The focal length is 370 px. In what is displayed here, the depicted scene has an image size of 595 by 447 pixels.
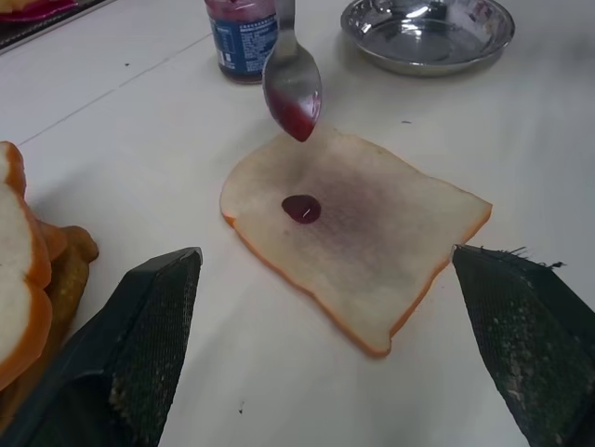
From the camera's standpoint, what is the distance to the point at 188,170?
0.25 meters

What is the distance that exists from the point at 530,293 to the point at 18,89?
1.363 feet

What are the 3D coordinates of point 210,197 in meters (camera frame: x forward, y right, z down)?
(0.234, -0.054, -0.018)

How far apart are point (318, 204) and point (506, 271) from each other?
0.14 m

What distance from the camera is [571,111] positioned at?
262mm

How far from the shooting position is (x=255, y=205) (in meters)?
0.21

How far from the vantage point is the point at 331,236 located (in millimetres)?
192

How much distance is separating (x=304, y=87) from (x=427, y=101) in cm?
15.4

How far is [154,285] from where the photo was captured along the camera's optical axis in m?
0.07

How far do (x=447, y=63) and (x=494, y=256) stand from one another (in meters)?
0.24

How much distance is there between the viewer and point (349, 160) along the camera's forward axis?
0.739ft

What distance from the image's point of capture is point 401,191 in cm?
20.7

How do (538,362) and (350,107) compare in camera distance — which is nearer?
(538,362)

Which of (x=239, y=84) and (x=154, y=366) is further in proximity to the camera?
(x=239, y=84)

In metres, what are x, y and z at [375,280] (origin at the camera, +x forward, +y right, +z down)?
(0.176, 0.038, 0.026)

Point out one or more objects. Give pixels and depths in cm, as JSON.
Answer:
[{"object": "round steel dish", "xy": [428, 31], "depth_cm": 33.0}, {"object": "jam jar", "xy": [240, 39], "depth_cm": 27.8}]

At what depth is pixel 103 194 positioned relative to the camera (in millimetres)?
241

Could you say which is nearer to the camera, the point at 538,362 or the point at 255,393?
the point at 538,362
